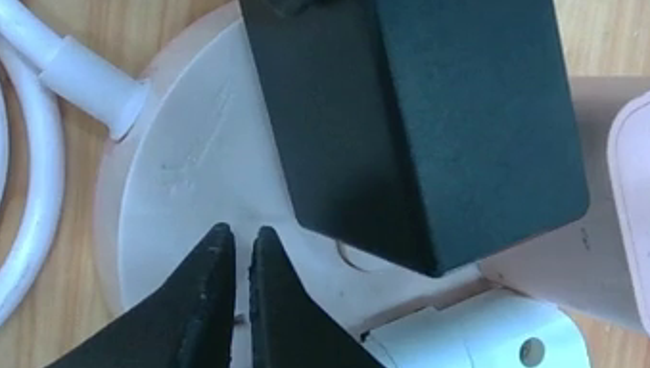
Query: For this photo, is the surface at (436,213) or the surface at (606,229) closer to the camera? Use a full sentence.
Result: Measured from the camera, the closer of the surface at (436,213) and the surface at (606,229) is the surface at (436,213).
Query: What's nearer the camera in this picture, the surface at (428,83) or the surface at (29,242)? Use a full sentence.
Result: The nearer to the camera, of the surface at (428,83) and the surface at (29,242), is the surface at (428,83).
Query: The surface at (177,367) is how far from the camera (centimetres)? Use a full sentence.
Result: From the lens, the surface at (177,367) is about 8.2 cm away.
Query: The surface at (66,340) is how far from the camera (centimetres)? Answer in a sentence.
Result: The distance from the camera to the surface at (66,340) comes out to 17.3 cm.
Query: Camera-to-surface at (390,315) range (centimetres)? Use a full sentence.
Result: The estimated depth of the surface at (390,315) from the camera is 16.7 cm.
